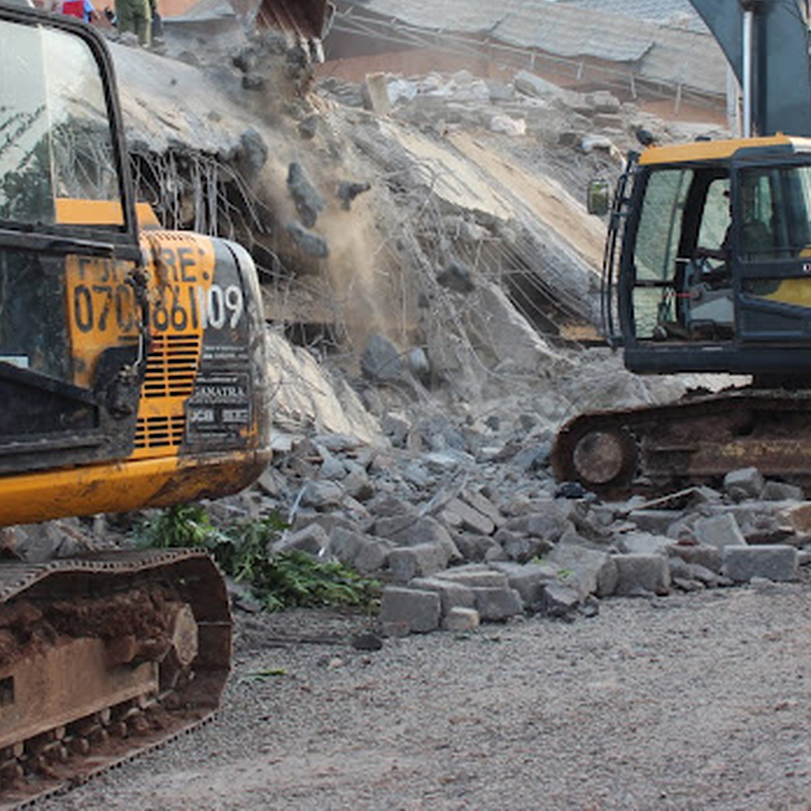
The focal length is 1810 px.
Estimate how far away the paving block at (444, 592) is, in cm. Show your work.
Edges: (408, 585), (476, 599)
Real size ≈ 31.8 cm
Size in the image = √((476 − 408)² + (599 − 585)²) = 69 px
Depth = focal length × real size / size in the image = 1810 × 31.8 / 69 = 834.2 cm
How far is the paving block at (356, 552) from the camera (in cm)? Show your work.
Edges: (328, 542), (386, 561)
Real size ≈ 31.9 cm
Size in the image = √((386 − 328)² + (561 − 542)²) = 61 px
Depth = focal length × real size / size in the image = 1810 × 31.9 / 61 = 946.5 cm
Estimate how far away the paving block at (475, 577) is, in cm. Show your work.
Edges: (431, 576), (508, 576)
Real size ≈ 37.0 cm
Size in the image = 508 − 431 = 77 px
Depth = focal length × real size / size in the image = 1810 × 37.0 / 77 = 869.7 cm
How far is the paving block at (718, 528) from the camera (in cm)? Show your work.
Edges: (692, 535), (744, 535)
Real size ≈ 29.5 cm
Size in the image = 744 − 692 = 52 px
Depth = focal length × real size / size in the image = 1810 × 29.5 / 52 = 1026.8 cm
